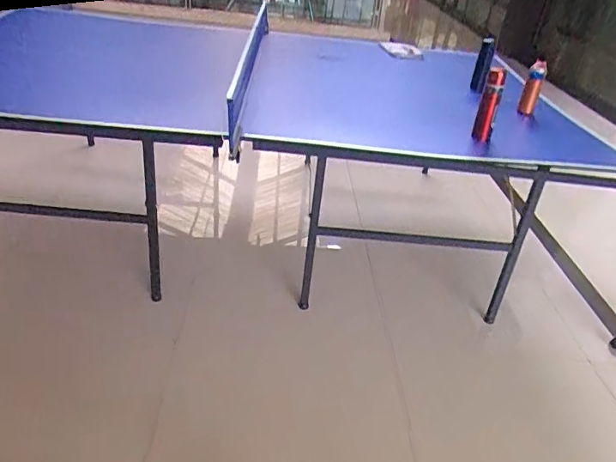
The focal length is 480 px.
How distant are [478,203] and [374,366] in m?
0.962

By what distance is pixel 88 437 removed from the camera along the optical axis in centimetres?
174.7

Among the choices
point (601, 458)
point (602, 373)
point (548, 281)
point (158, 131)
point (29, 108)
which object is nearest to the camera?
point (29, 108)

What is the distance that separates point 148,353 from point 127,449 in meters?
0.352

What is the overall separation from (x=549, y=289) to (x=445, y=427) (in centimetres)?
61.7

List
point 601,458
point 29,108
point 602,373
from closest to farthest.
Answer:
point 29,108 → point 601,458 → point 602,373

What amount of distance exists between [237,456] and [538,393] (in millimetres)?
1065

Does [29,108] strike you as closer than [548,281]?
Yes

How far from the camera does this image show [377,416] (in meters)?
1.686

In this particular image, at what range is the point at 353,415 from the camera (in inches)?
67.12

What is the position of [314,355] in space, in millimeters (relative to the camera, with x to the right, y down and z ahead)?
(24, 455, 1767)

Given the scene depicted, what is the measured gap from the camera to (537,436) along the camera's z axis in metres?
1.513

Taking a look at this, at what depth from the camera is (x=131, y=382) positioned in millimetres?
1791

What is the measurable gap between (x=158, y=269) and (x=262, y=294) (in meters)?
0.454

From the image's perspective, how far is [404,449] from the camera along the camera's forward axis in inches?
64.79

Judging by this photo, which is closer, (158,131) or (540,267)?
(158,131)

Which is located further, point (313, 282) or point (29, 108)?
point (313, 282)

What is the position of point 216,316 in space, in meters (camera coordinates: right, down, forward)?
(-0.359, 0.335, 1.892)

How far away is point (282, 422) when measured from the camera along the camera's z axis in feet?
5.828

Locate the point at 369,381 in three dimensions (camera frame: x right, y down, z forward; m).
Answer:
(0.218, 0.534, 1.708)

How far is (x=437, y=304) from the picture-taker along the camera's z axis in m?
1.730

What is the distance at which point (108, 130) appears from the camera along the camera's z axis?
3.886ft

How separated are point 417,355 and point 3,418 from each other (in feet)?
5.226
